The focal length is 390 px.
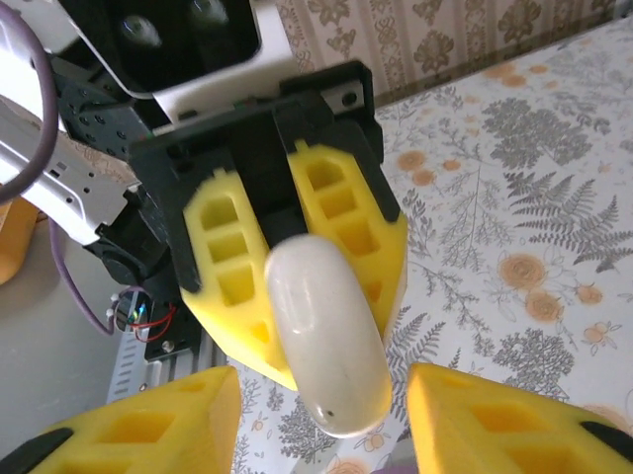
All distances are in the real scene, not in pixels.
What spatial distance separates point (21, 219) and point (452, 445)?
884 millimetres

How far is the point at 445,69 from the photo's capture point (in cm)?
67.5

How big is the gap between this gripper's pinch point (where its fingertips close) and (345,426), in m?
0.011

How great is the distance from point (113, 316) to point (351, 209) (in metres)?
0.502

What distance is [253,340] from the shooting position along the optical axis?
100mm

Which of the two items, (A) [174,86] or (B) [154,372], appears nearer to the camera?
(A) [174,86]

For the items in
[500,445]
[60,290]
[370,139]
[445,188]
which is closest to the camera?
[500,445]

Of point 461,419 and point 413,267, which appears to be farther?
point 413,267

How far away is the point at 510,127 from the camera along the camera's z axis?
50.2cm

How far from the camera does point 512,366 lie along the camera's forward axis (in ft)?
1.066

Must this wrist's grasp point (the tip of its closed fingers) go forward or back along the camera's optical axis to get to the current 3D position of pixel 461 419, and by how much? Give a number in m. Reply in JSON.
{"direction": "back", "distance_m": 0.028}

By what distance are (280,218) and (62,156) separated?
28.9cm

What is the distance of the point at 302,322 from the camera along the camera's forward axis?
8.7 centimetres

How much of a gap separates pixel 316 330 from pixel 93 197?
0.357 meters

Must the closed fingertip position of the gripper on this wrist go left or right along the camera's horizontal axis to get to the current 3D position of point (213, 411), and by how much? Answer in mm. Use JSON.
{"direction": "left", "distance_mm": 21}

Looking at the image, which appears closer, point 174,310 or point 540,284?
point 540,284

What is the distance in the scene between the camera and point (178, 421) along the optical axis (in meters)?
0.066

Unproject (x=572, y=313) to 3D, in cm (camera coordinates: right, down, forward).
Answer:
(22.2, 6.7, 33.5)

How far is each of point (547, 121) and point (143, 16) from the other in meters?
0.521

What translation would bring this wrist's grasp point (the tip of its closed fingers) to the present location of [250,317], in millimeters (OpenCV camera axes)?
(-19, -14, 8)

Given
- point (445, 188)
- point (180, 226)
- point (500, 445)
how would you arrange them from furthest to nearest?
1. point (445, 188)
2. point (180, 226)
3. point (500, 445)

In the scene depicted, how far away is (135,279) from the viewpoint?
0.425m

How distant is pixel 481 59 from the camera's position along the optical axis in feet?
2.194

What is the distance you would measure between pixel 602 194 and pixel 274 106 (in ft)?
1.338

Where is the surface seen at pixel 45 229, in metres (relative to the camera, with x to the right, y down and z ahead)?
(-0.536, -0.014, 0.746)

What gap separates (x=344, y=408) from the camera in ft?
0.281

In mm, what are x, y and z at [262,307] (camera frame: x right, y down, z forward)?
(-15, 19, 103)
